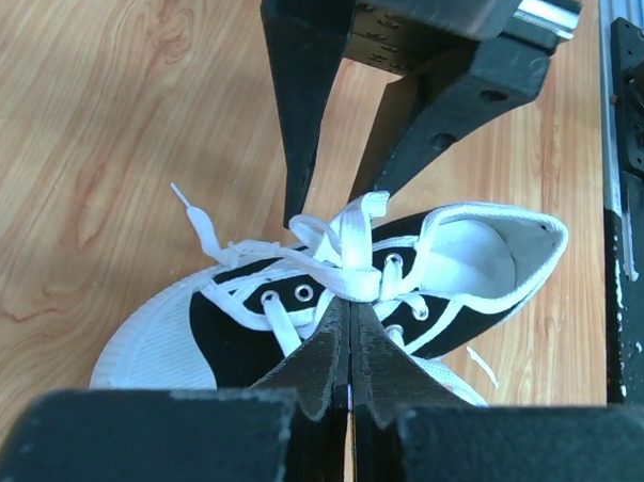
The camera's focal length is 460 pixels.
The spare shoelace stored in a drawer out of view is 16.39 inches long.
What's the camera's distance to the shoe at x=231, y=349? (Unit: millimetres)
=> approximately 206 millimetres
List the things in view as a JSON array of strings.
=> ["shoe", "shoelaces", "wooden surface", "black gripper fingers", "black and silver rail"]
closer to camera: the surface at x=14, y=263 or the surface at x=565, y=362?
=> the surface at x=14, y=263
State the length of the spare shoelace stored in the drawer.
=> 16.39 inches
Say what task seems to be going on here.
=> Robot grippers seem to be tying or untying the laces of a shoe.
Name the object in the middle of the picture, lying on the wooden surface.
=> It is a black and white lace-up shoe.
